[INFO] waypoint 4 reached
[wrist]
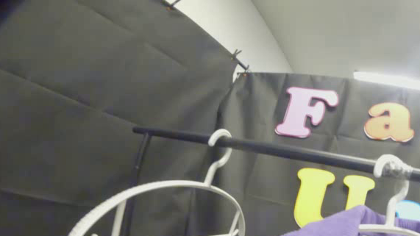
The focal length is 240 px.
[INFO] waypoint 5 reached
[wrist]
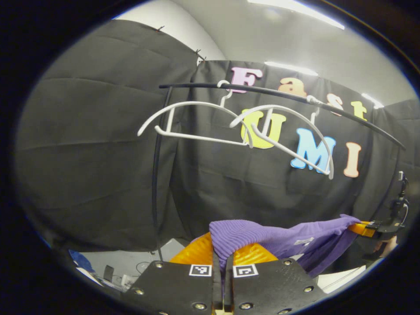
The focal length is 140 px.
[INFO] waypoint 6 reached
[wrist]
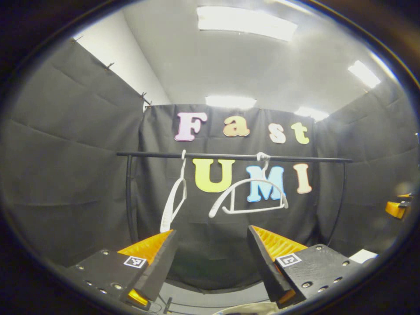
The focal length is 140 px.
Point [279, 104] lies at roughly 289 cm from the camera.
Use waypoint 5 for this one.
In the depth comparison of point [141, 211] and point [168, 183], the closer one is point [141, 211].
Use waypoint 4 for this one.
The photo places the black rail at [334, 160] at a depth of 25 cm.
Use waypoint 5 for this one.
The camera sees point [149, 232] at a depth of 98 cm.
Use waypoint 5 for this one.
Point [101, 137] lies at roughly 62 cm from the camera.
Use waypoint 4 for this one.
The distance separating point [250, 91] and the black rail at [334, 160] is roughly 111 cm.
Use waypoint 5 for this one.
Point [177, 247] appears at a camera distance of 104 cm.
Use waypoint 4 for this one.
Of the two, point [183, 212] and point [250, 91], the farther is point [250, 91].
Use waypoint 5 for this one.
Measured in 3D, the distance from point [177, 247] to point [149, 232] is 33 cm.
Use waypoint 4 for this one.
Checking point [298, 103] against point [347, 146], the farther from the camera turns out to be point [298, 103].
